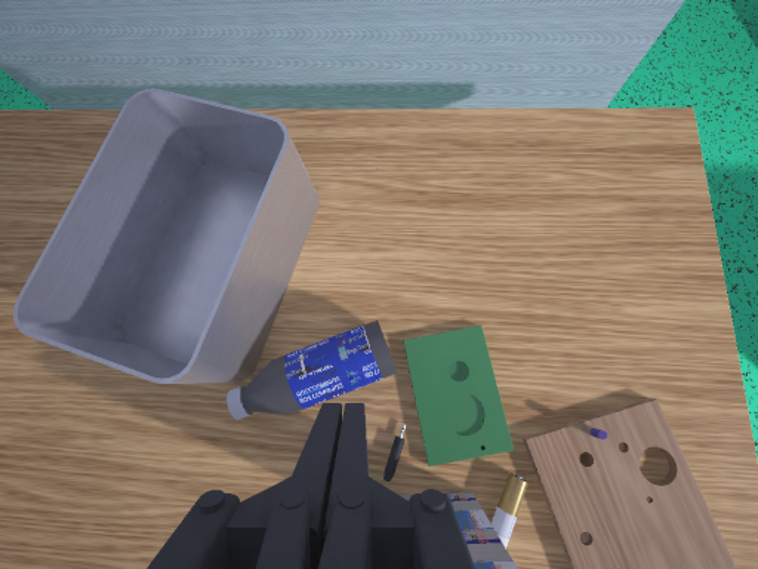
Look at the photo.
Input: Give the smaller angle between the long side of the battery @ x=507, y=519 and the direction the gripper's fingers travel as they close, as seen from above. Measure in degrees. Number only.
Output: 65
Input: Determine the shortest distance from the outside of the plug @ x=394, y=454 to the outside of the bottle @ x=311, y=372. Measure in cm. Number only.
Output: 5.1
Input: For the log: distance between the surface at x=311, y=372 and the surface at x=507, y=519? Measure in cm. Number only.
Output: 22.4
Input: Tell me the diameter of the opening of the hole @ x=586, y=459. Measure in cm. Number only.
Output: 1.3
